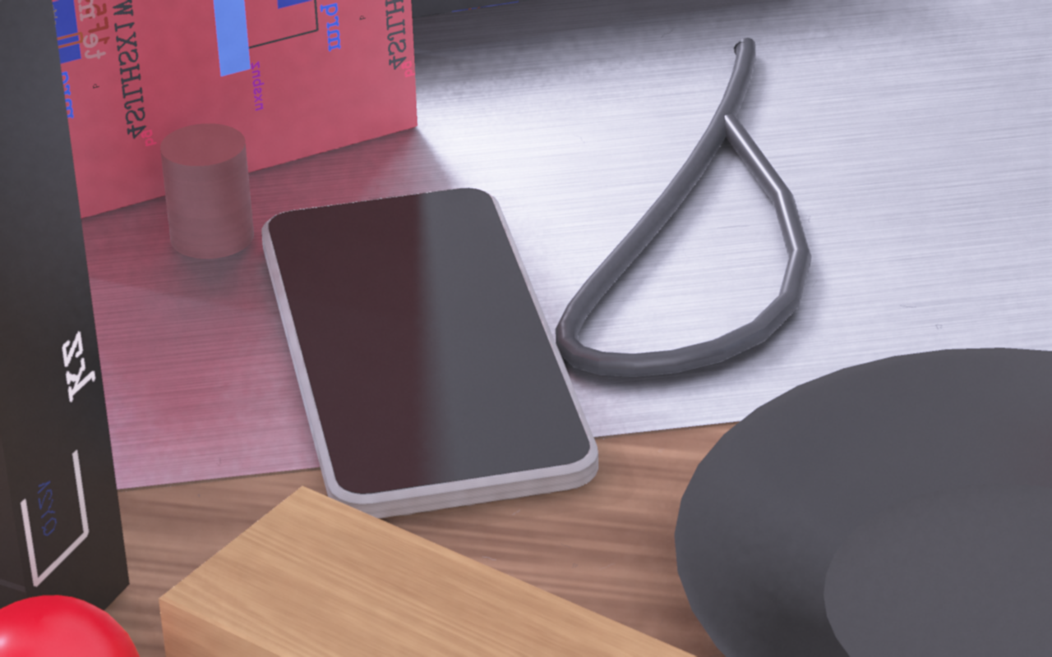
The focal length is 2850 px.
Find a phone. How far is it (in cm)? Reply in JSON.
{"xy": [424, 355], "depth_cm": 77.5}
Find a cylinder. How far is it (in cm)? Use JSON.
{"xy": [207, 190], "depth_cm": 82.2}
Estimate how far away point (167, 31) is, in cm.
83.6
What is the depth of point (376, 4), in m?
0.865
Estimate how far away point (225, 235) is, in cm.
83.2
